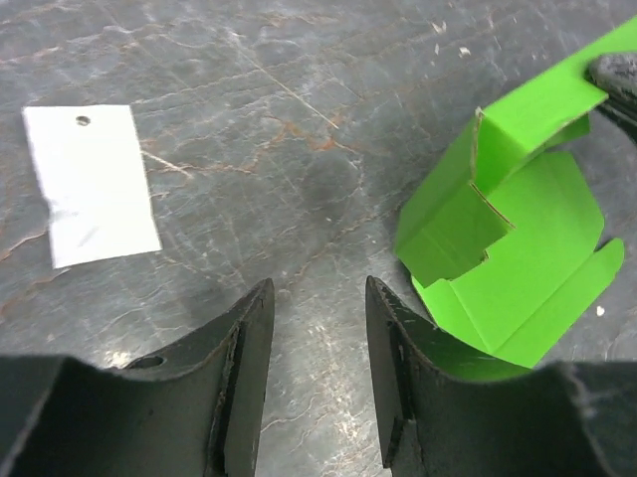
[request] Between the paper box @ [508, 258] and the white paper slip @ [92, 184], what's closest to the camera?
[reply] The white paper slip
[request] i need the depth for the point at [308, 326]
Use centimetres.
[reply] Approx. 20.1 cm
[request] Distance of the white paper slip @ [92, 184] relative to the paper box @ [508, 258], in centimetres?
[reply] Approx. 23.7 cm
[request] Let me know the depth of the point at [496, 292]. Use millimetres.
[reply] Approx. 237 mm
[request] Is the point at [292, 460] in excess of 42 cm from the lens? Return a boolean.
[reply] False
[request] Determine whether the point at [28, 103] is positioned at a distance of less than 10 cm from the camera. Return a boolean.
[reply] False
